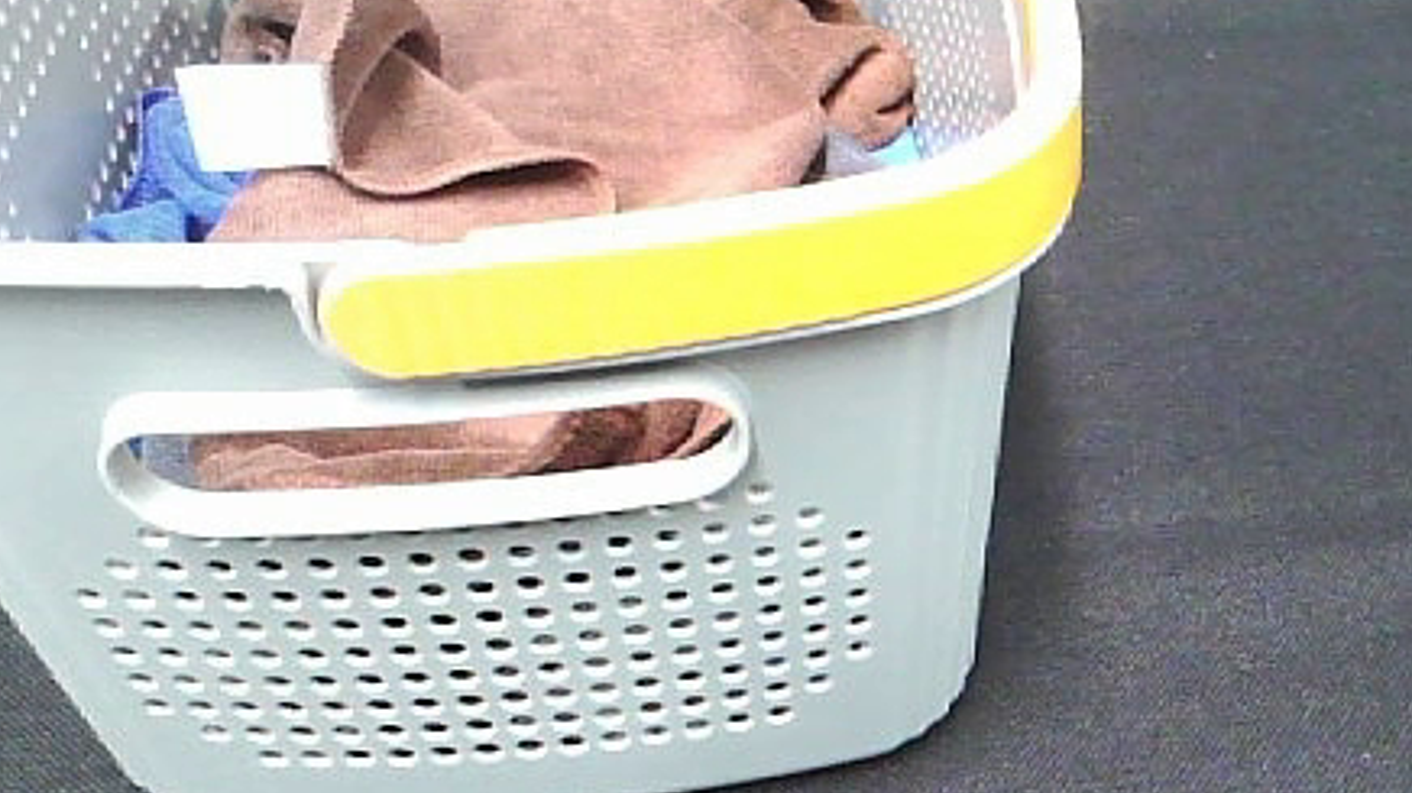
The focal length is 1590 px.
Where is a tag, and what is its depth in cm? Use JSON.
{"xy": [254, 111], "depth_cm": 42.1}
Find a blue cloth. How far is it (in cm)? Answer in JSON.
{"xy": [176, 199], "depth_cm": 46.6}
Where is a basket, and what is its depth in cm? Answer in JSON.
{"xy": [752, 610], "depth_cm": 36.0}
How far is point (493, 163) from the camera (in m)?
0.45
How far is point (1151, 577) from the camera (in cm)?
47.3
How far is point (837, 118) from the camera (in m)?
0.52
